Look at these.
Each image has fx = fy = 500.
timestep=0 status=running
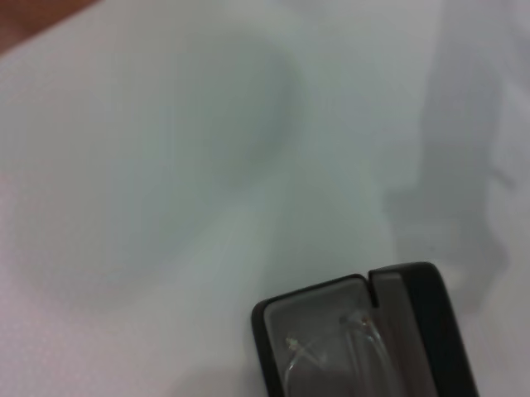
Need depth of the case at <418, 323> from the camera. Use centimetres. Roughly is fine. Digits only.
21
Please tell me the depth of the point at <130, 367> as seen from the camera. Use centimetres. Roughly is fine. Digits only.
23
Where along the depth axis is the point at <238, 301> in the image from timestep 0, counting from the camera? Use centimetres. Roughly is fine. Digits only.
25
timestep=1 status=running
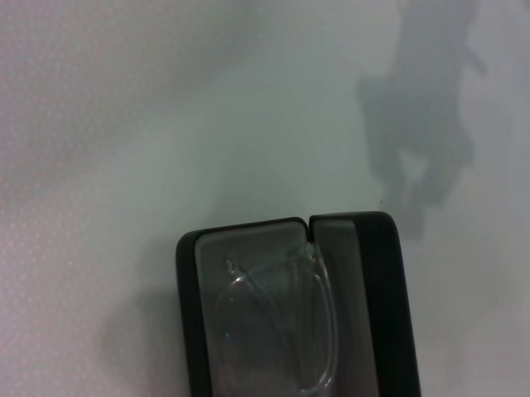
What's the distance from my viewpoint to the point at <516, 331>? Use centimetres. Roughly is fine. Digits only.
34
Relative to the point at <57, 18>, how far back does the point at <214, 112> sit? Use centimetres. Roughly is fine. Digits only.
3
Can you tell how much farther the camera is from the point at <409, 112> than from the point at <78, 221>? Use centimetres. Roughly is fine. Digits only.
10
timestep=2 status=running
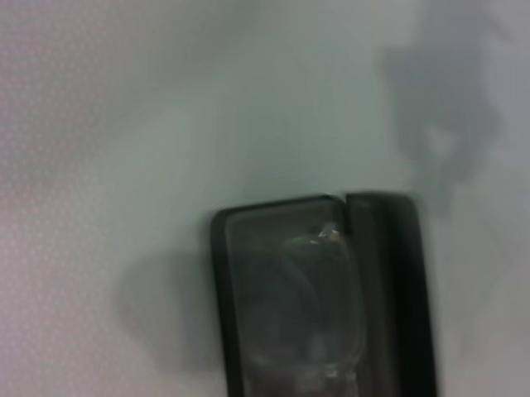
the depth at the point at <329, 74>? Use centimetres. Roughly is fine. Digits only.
27
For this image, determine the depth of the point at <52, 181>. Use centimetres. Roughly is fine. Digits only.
20
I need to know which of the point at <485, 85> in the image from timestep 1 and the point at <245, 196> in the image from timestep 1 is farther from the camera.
point at <485, 85> in the image from timestep 1
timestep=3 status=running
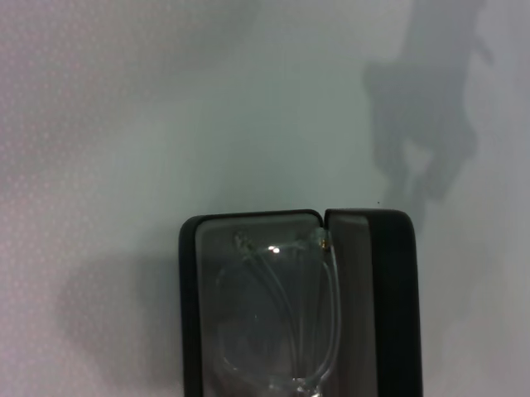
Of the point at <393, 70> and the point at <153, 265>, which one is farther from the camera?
point at <393, 70>
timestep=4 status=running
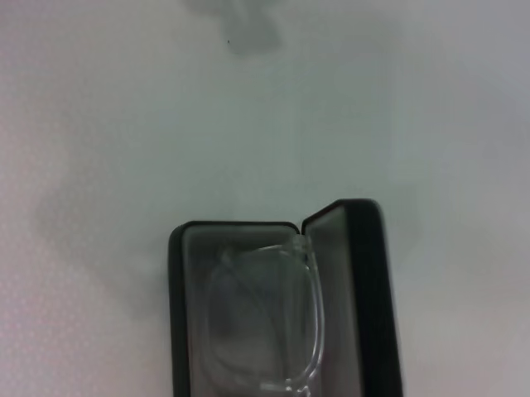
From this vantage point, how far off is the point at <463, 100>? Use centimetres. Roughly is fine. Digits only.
35
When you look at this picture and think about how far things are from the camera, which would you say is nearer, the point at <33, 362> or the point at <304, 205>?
point at <33, 362>
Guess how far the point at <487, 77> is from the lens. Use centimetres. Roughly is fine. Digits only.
36
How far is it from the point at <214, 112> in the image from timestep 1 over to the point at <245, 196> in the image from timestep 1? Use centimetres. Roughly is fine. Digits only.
4
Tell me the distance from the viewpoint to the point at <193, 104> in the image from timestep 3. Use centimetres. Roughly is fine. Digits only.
21
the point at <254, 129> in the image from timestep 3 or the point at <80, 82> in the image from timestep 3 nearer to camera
point at <80, 82> in the image from timestep 3
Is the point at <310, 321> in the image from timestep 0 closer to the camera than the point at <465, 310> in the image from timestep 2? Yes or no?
yes
